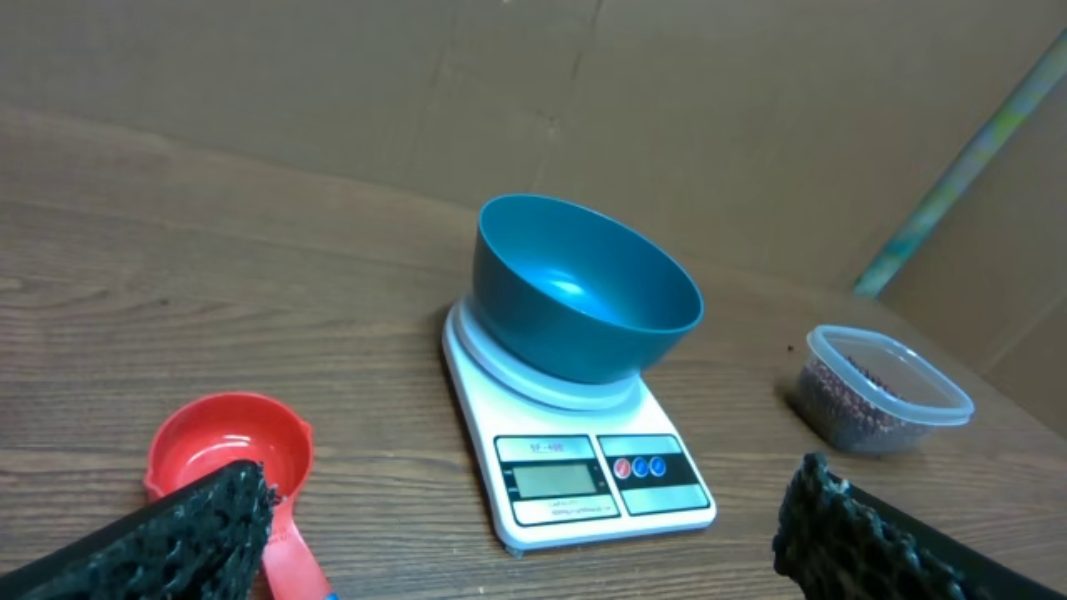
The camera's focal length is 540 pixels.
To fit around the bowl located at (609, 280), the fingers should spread five inches.
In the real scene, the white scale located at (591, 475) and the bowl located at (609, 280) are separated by seven inches, point to point.
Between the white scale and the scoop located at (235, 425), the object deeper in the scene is the white scale.
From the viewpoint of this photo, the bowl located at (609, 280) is eighteen inches away.
